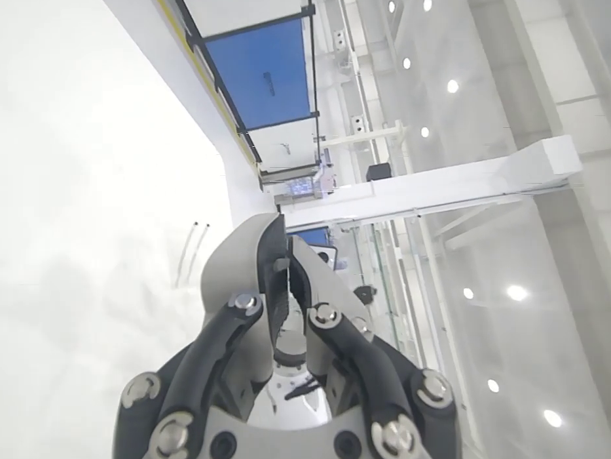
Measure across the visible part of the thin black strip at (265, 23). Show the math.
True span ≈ 83.4 cm
Edge pixels: (205, 42), (314, 9)
Apparent span = √((314 − 205)² + (42 − 9)²) = 114 px
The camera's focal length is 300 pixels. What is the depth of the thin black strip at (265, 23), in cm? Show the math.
Depth = focal length × true span ÷ apparent span = 300 × 83.4 ÷ 114 = 219.5 cm
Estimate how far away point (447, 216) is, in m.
4.292
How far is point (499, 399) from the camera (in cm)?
364.7
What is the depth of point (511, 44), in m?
2.869
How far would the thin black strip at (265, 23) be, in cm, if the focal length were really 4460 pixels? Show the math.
Depth = focal length × true span ÷ apparent span = 4460 × 83.4 ÷ 114 = 3262.8 cm
